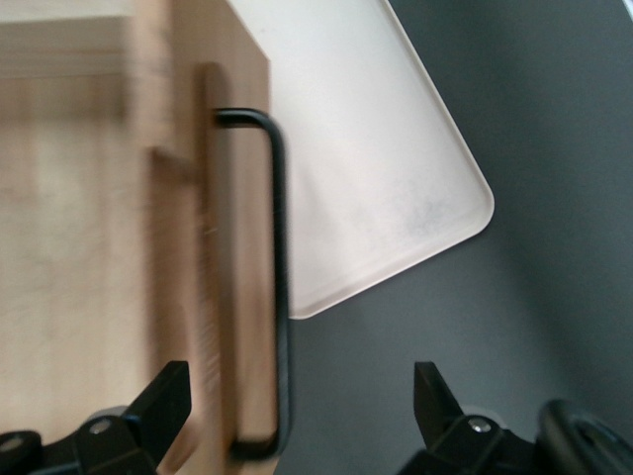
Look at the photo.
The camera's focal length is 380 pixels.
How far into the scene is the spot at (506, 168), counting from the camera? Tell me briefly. Somewhere near 0.40 m.
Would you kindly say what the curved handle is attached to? The wooden furniture piece
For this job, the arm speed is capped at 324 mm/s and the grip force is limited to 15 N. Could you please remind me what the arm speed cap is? 324 mm/s
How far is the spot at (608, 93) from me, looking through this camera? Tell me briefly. 0.37 m from the camera.
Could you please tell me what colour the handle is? The handle is black.
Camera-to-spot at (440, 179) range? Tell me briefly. It's about 0.41 m away.
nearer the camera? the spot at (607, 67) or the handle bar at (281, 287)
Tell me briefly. The handle bar at (281, 287) is nearer the lens.
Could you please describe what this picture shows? A pale wooden furniture piece with a black handle is beside a whitish, round-cornered tray on a dark grey surface, with black gripper fingers at the bottom edge.
